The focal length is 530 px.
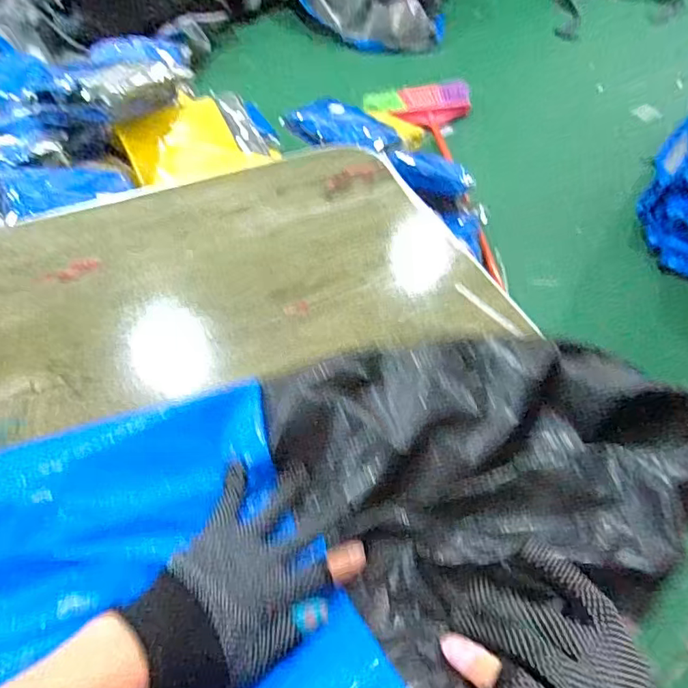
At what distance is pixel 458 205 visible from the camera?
1.206m

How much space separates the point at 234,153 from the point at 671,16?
2119 mm

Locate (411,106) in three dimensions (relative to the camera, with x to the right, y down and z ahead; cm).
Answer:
(21.2, -74.7, 165.9)

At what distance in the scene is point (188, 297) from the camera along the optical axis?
1.850 ft

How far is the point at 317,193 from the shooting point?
0.681 metres

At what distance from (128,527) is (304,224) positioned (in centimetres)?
39.4

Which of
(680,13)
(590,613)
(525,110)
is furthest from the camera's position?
(680,13)

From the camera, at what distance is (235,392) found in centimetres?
49.1

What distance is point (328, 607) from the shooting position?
0.363 m

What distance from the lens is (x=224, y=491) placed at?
431 mm

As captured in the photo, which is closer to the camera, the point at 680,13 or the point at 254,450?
the point at 254,450

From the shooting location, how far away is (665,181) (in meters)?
1.270

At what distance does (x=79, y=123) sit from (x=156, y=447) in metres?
0.837

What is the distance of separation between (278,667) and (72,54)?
2.079 meters

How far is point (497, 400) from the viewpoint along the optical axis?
43.5 cm

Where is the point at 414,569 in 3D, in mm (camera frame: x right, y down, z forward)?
(49, 157, 366)

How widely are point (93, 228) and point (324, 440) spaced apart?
0.402 meters

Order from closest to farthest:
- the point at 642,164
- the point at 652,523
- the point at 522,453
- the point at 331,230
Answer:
the point at 652,523
the point at 522,453
the point at 331,230
the point at 642,164

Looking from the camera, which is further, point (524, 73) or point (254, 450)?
point (524, 73)

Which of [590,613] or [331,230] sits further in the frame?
[331,230]

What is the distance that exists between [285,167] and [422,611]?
55.7 centimetres

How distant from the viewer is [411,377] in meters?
0.455

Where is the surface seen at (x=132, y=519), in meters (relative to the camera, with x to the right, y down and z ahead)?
(-0.164, 0.137, 0.410)
